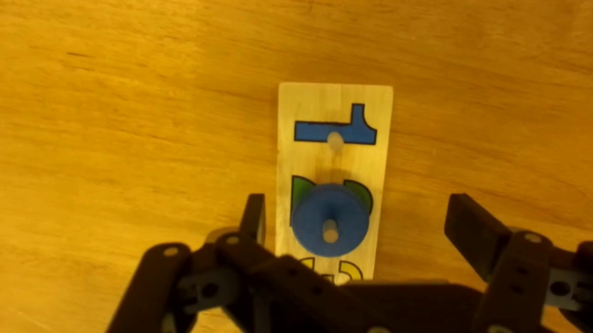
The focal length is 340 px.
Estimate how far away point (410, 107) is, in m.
0.166
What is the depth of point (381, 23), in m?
0.156
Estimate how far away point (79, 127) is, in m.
0.177
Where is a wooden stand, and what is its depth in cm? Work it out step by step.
Location: (320, 107)
Edge pixels: (277, 181), (383, 185)
Size in the image = √((383 - 277)² + (185 - 181)²) = 106 px
Physical size ≈ 5.4 cm
Depth = focal length × physical size / size in the image = 340 × 5.4 / 106 = 17.3 cm
